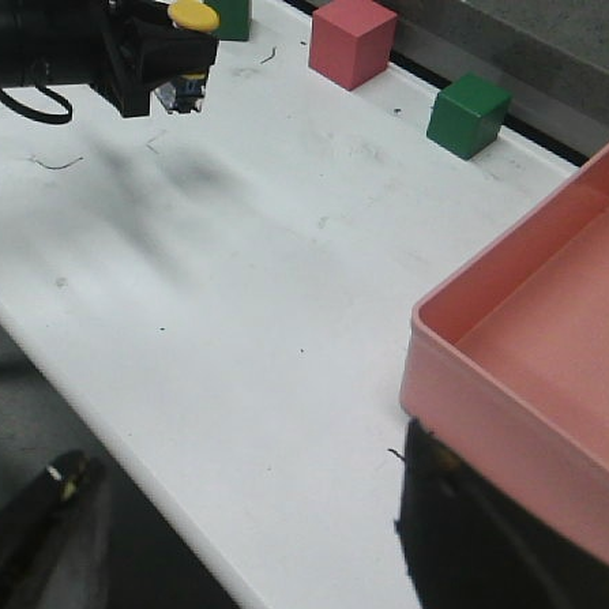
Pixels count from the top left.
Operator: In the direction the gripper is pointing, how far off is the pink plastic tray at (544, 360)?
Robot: 345 millimetres.
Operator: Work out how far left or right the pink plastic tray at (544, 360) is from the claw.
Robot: Right: 214 millimetres.
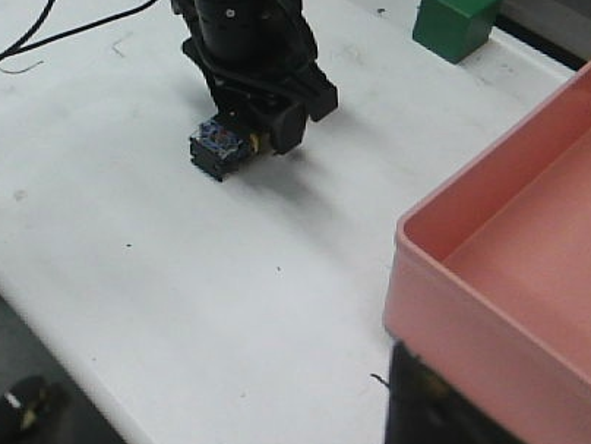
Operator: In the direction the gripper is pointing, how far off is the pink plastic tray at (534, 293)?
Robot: 336 millimetres.
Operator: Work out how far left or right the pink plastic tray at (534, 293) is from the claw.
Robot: Right: 208 millimetres.
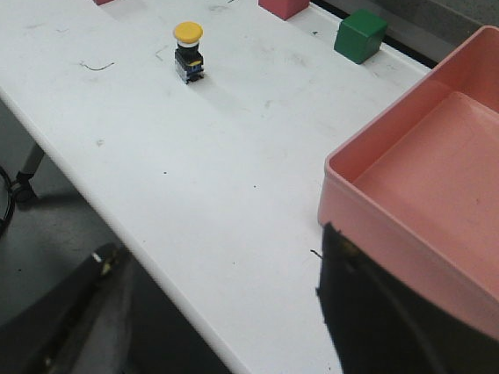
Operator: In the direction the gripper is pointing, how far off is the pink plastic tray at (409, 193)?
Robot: 344 millimetres.
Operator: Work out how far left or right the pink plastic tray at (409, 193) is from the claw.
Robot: Right: 212 millimetres.
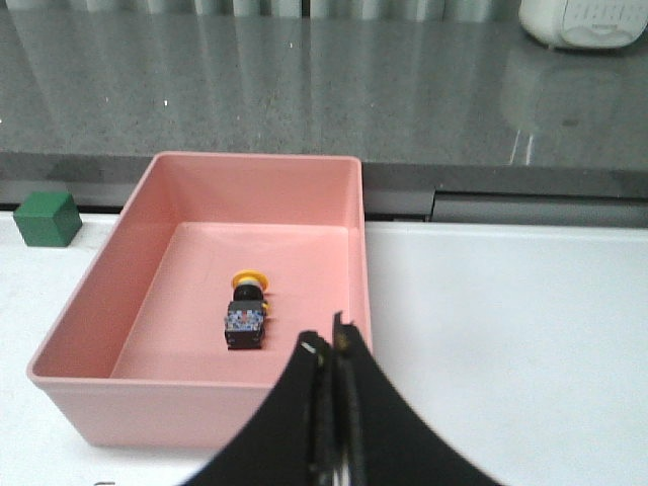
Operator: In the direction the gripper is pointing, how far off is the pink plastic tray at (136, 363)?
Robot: 289 millimetres.
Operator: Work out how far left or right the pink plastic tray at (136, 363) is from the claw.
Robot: Left: 175 millimetres.
